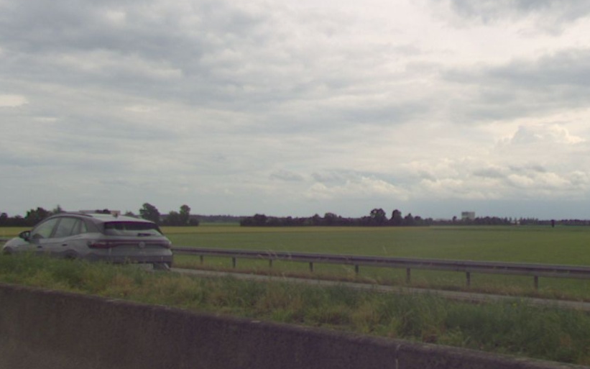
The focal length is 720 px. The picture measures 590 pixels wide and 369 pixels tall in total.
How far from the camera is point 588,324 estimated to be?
11237mm

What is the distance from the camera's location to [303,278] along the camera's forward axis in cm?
585

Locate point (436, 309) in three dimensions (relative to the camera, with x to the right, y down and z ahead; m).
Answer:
(2.69, 2.29, 13.30)

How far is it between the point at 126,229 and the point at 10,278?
16.1 ft

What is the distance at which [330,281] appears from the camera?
6.18 meters

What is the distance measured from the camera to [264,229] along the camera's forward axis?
11.7m

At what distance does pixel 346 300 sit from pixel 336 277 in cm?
970

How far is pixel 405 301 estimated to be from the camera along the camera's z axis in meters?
15.1

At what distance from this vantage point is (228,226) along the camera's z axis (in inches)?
440

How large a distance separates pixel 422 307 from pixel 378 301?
1508 mm

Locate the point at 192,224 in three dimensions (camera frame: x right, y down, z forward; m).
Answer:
(-1.56, 0.60, 11.34)

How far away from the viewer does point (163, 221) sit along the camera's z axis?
11793 millimetres

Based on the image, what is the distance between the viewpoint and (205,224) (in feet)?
36.7

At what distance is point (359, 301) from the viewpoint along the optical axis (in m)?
15.2

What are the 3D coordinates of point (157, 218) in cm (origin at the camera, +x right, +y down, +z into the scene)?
(-226, 55, 1222)
